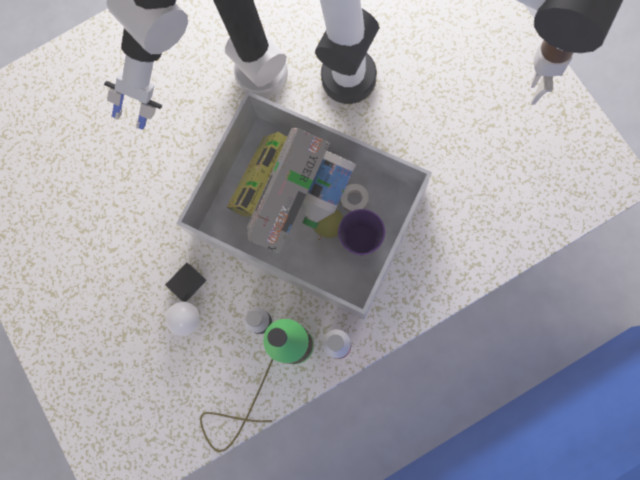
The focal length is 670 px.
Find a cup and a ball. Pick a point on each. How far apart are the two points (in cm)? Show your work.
Cup: pixel (361, 231), depth: about 137.2 cm
Ball: pixel (182, 318), depth: about 130.0 cm
Difference across the image: about 39.2 cm
Depth difference = 137.2 - 130.0 = 7.2 cm
Straight-line distance = sqrt(difference across the image^2 + depth difference^2) = sqrt(39.2^2 + 7.2^2) = 39.9 cm
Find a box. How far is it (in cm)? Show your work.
Location: (286, 189)
Opposite edges: (260, 245), (311, 134)
Apparent span = sqrt((311 - 260)^2 + (245 - 134)^2) = 122 px
Physical span: about 21.1 cm
Distance from the camera = focal length * physical span / apparent span = 670 * 21.1 / 122 = 115.9 cm
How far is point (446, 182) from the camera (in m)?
1.39
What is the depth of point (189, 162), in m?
1.43
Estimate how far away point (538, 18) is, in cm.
85.1
